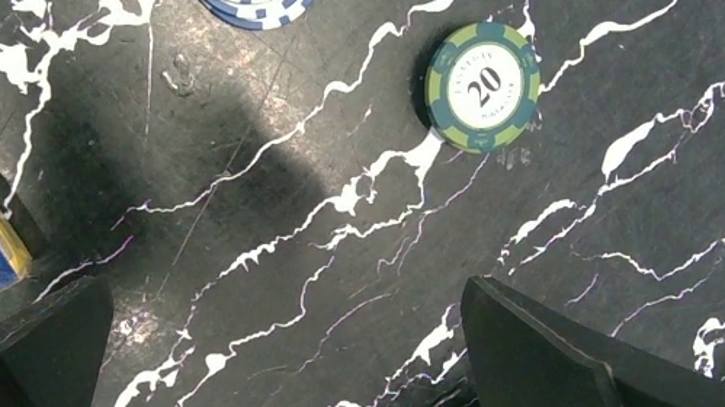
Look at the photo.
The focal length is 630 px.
Do I correct left or right to get aligned with the green chip? The lateral correction needed for the green chip is to the right.
Quick check: fingertips to the green chip, along the approach axis, how far? Depth-wise, along the approach, the green chip lies in front of the fingers by 77 millimetres.
